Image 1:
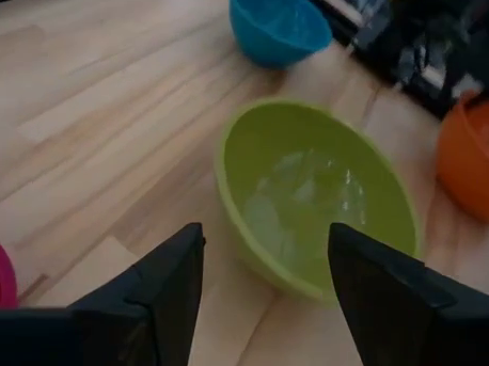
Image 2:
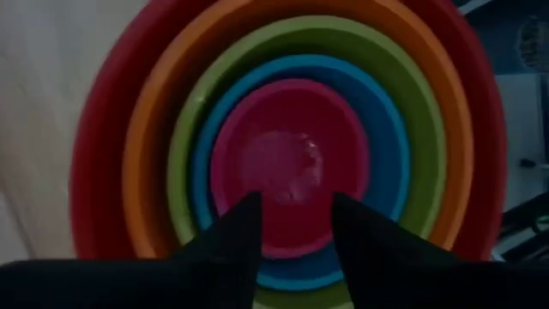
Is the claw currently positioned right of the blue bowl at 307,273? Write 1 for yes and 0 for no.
0
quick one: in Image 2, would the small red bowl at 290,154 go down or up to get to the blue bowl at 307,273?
down
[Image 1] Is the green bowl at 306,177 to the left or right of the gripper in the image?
right
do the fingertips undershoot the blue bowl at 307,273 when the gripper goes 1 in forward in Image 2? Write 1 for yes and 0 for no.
1
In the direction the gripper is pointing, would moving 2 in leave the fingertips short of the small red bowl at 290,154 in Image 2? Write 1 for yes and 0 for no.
1
